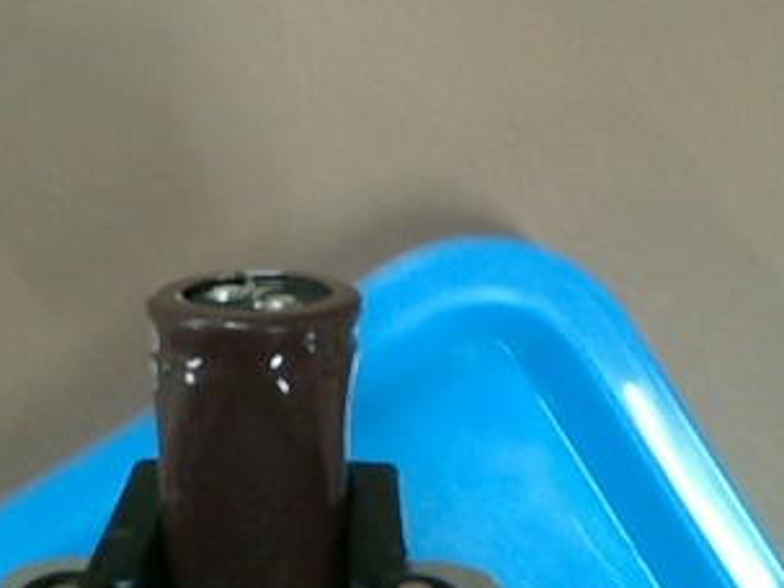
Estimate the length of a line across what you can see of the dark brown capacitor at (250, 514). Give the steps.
Real size ≈ 2.5 cm
Edges: (163, 514), (346, 514)
Apparent size = 346 − 163 = 183 px
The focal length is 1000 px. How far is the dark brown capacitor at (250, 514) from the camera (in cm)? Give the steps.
Depth = focal length × real size / apparent size = 1000 × 2.5 / 183 = 13.7 cm
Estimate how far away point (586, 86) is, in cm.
25.0
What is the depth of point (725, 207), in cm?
24.7
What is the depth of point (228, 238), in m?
0.251
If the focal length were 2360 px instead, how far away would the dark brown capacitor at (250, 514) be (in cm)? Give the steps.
Depth = focal length × real size / apparent size = 2360 × 2.5 / 183 = 32.2 cm
